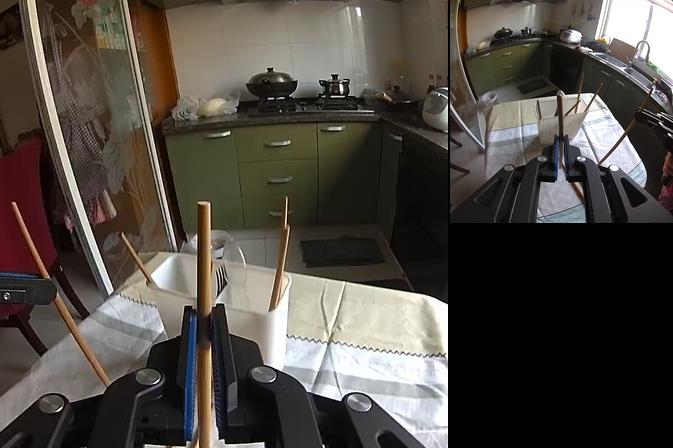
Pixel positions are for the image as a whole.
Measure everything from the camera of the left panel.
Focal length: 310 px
Depth to the tablecloth at (351,363), please. Roughly is fine. The tablecloth at (351,363) sits about 36 centimeters away.
Which one is farther, camera-wise: pixel (402,305) or pixel (409,388)? Pixel (402,305) is farther.
Pick the nearer of pixel (176,98) and pixel (152,63). It looks like pixel (152,63) is nearer.
Find the depth of pixel (326,93). Roughly is fine. Around 175 centimeters.
Depth estimate for pixel (47,194), please. Roughly is fine. About 138 centimeters.
